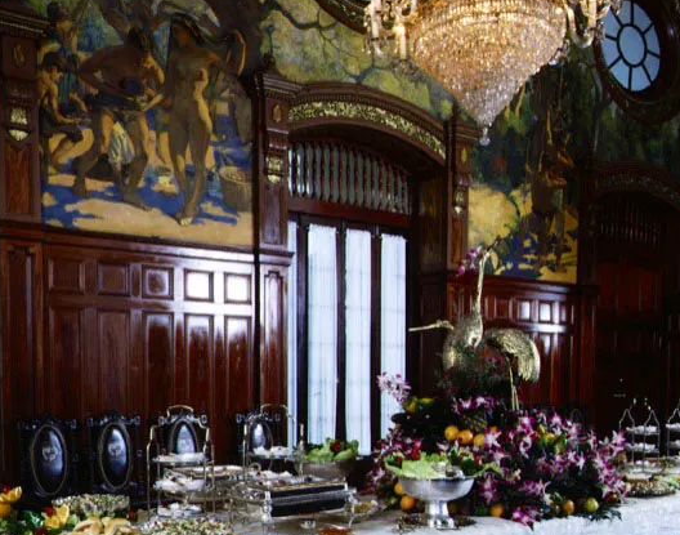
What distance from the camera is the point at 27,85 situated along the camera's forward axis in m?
6.68

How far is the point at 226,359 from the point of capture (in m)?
8.00

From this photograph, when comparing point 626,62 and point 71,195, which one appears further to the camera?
point 626,62

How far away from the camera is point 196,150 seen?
774cm

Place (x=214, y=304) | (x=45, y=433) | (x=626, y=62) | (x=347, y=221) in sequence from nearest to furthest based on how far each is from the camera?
(x=45, y=433) → (x=214, y=304) → (x=347, y=221) → (x=626, y=62)

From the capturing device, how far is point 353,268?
9766mm

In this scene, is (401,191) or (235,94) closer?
(235,94)

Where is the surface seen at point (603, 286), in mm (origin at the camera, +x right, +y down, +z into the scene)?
(4252, 313, 12728)

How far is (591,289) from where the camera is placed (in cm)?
1182

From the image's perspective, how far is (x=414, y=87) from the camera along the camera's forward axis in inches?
381

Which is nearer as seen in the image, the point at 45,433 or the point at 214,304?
the point at 45,433

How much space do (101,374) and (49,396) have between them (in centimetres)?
51

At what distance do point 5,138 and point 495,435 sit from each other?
478 cm

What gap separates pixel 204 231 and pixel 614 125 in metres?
7.31

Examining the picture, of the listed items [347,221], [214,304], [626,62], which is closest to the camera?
[214,304]

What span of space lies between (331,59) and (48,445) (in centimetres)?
513

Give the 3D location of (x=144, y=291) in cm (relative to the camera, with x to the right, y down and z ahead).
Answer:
(-188, 24, 748)

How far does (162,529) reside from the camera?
3.55 metres

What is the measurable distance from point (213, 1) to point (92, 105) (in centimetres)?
173

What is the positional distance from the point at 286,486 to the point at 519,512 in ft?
4.18

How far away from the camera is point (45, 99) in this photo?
6.83 m

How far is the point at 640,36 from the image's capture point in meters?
13.0

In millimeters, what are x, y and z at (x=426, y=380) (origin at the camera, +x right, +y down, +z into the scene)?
(1109, 1450, 10011)
